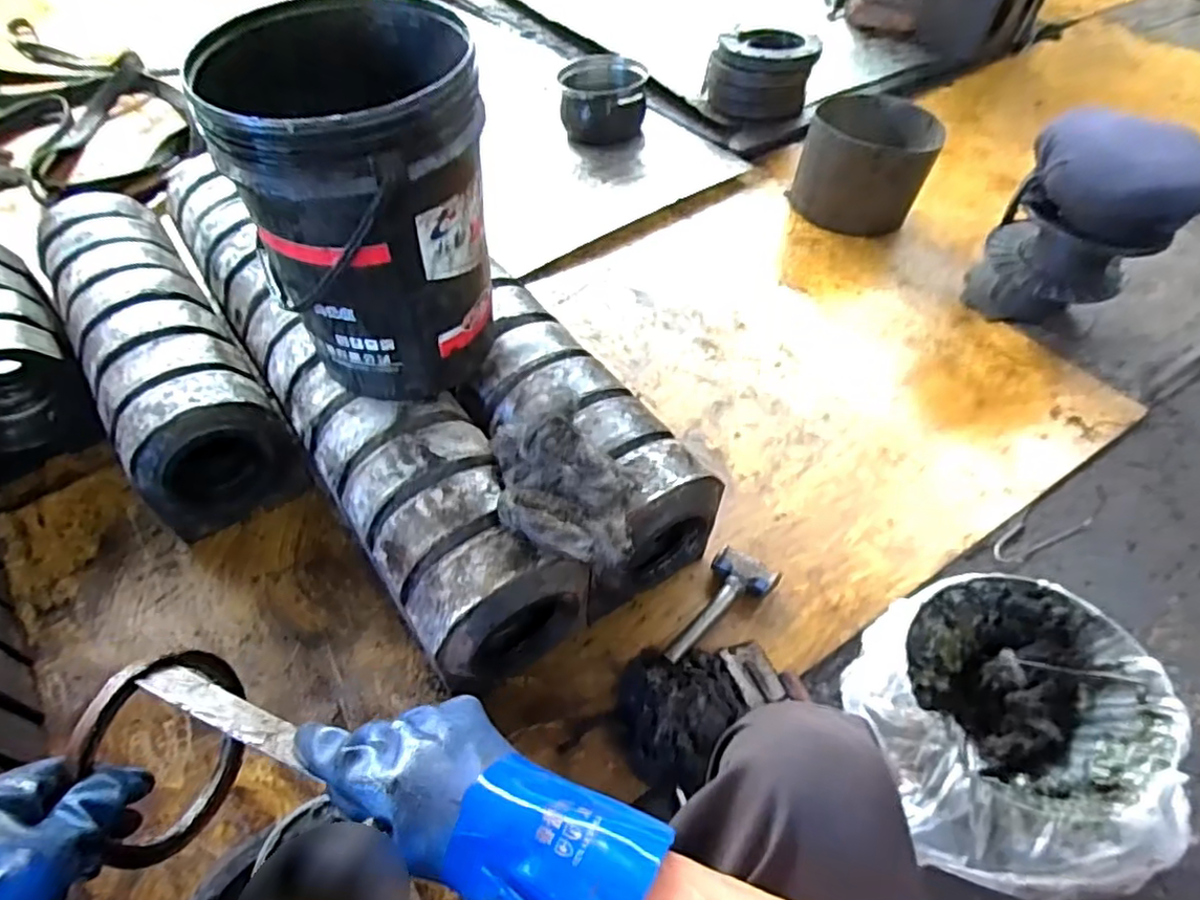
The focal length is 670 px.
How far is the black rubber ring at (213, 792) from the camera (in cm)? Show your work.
Opposite edges: (155, 658), (155, 865)
True span ≈ 15.7 cm
Span in pixels = 865 - 658 = 207 px
Distance = focal length × true span / span in pixels = 670 × 15.7 / 207 = 50.8 cm
